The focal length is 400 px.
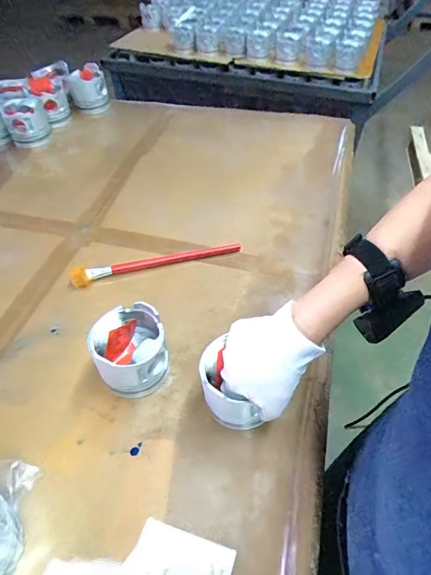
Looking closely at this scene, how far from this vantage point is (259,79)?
1.657 metres

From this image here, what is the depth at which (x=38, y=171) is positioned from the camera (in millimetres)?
993

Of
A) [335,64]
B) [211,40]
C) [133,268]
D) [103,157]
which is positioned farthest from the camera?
[211,40]

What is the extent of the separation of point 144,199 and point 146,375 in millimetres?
480

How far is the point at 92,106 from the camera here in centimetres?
106.4

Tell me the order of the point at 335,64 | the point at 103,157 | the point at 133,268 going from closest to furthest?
the point at 133,268
the point at 103,157
the point at 335,64

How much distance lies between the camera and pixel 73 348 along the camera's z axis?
22.58 inches

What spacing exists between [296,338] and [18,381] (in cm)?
38.3

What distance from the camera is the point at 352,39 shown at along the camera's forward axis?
1.587 metres

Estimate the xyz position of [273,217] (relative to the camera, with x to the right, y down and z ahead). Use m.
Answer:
(0.114, -0.136, 0.777)

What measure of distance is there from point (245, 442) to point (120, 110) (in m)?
0.915

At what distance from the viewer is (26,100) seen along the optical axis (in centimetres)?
96.9

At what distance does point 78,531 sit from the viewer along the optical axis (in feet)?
1.403

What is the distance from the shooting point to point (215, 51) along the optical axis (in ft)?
5.714

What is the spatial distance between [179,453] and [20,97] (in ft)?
3.053

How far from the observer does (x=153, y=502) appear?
17.35 inches

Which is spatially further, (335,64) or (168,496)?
(335,64)

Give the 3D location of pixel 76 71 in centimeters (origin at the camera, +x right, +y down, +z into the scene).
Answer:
(-35.6, -55.2, 102.1)

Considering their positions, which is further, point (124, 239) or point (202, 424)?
point (124, 239)

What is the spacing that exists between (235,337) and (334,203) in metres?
0.437

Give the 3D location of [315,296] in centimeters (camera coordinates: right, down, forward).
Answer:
(10.1, 0.9, 40.4)

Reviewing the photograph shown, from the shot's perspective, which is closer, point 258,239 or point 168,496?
point 168,496

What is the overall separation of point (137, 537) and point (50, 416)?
188mm
